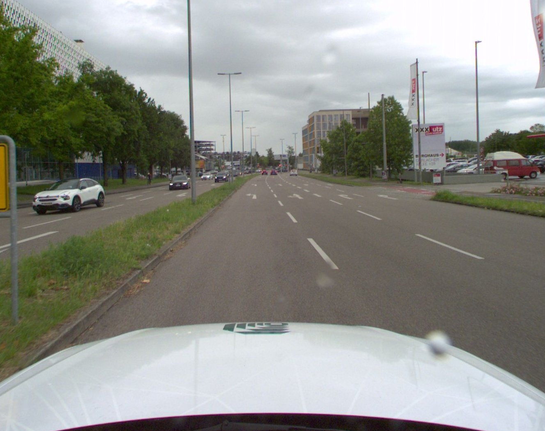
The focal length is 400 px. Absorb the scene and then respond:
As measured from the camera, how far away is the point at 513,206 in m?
15.8

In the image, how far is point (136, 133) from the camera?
47.0 meters

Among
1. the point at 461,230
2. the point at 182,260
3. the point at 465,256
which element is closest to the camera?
the point at 182,260

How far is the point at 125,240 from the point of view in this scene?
7806 millimetres

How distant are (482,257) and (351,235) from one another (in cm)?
302

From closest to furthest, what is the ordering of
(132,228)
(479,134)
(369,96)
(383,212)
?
(132,228), (383,212), (479,134), (369,96)

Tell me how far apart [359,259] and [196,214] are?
6.26 meters

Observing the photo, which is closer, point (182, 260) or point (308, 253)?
point (182, 260)

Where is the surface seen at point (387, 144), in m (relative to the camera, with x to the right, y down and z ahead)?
(12.83, -8.04, 45.29)

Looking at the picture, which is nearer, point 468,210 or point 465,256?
point 465,256

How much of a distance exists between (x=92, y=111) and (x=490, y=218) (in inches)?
1438

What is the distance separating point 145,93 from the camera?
56.0 meters

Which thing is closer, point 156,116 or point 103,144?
point 103,144

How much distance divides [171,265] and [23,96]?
2747cm

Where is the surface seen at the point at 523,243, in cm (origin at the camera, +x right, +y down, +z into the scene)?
(533, 56, 893)

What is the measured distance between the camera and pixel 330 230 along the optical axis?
1086 centimetres

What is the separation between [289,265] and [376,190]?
27559 mm

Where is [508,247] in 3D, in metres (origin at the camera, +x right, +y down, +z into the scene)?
(4.75, 0.61, 8.47)

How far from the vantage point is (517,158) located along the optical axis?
1523 inches

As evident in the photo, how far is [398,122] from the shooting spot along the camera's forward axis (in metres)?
46.7

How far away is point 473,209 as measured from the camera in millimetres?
16680

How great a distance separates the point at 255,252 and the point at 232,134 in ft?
120

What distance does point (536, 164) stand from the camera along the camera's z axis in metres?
38.7
